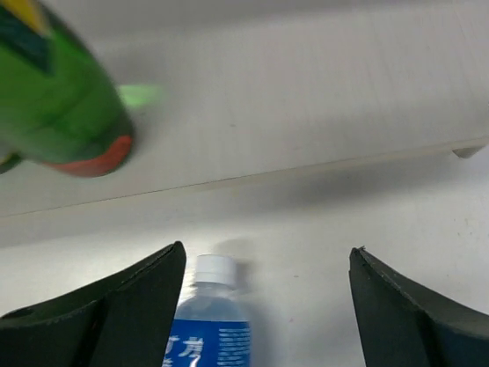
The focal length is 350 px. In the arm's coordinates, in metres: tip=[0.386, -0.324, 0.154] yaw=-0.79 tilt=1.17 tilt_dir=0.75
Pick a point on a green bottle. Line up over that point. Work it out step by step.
Green bottle: at (65, 121)
Where the gripper would land: (259, 284)
Error right in the picture ~ -0.104 m
Error up in the picture ~ 0.068 m
Picture right, in the arm's axes = (cos(yaw), sin(yaw)) = (cos(-0.79), sin(-0.79)) = (0.704, -0.710)
Picture up, in the arm's axes = (-sin(yaw), cos(yaw)) = (0.710, 0.704)
Move = error right * picture right + error up * picture up = -0.104 * (0.704, -0.710) + 0.068 * (0.710, 0.704) = (-0.025, 0.122) m
Target = tip + move = (0.386, -0.324) + (-0.025, 0.122) = (0.361, -0.202) m
Length of the move = sqrt((-0.025)**2 + 0.122**2) = 0.125 m
Lined up to begin with (within 0.02 m)? 0.125 >= 0.02, so no
